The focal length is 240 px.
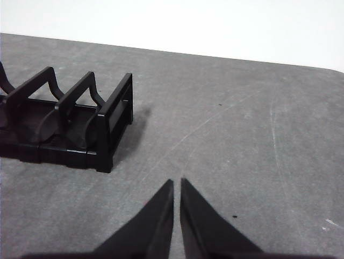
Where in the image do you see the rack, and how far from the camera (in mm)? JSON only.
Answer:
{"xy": [115, 127], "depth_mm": 300}

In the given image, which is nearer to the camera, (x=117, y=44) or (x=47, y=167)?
(x=47, y=167)

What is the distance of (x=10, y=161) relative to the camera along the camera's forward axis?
287 mm

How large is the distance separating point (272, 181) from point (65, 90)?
0.379m

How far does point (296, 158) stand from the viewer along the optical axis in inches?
13.48

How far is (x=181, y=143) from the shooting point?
13.69 inches

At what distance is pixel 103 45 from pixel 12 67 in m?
0.251

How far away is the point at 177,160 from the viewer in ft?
1.043

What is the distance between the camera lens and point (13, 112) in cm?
26.6

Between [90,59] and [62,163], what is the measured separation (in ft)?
1.232

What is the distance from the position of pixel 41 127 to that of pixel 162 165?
157mm

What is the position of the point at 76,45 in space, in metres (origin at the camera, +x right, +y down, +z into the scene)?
(-0.271, -0.224, 0.661)

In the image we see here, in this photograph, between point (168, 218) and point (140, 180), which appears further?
point (140, 180)

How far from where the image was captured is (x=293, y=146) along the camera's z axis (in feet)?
1.201

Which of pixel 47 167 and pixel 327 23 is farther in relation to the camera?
pixel 327 23

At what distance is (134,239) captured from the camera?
7.2cm

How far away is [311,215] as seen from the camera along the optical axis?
263mm

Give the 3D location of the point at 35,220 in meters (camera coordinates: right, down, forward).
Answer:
(-0.132, 0.086, 0.228)
